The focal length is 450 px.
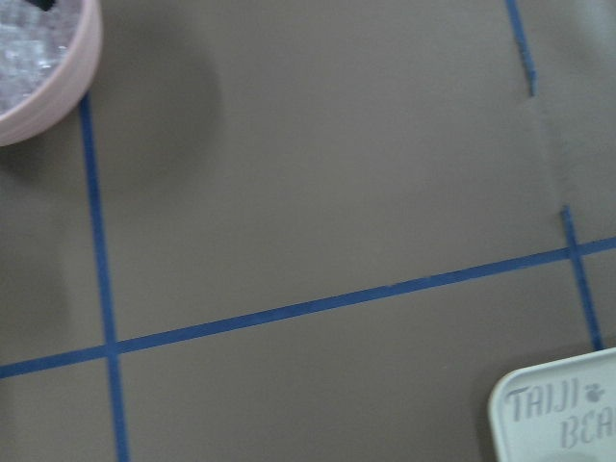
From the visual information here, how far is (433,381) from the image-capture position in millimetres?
377

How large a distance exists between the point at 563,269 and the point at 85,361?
41.7 cm

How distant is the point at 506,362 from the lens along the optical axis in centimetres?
38.0

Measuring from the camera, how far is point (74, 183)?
0.393m

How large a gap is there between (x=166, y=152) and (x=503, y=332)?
0.332m

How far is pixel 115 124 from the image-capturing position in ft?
1.313

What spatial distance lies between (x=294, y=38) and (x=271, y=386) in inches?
12.20

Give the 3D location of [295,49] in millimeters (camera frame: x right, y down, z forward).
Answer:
(-11, -169, 411)

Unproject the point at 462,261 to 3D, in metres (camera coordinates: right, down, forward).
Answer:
(0.134, 0.024, 0.389)

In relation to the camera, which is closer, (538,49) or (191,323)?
(191,323)

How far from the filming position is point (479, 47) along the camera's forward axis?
0.412 meters

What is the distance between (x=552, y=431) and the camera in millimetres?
370

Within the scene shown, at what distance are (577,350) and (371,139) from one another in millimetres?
255

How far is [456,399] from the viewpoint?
37.5 centimetres

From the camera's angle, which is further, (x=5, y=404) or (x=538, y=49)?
(x=538, y=49)

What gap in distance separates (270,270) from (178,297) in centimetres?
8.2

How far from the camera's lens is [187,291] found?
15.10 inches

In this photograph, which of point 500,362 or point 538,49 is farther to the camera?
point 538,49

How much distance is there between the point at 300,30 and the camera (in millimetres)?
413

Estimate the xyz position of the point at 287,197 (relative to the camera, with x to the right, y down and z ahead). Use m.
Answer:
(-0.019, -0.032, 0.394)

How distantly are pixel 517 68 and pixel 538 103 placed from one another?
1.48 inches
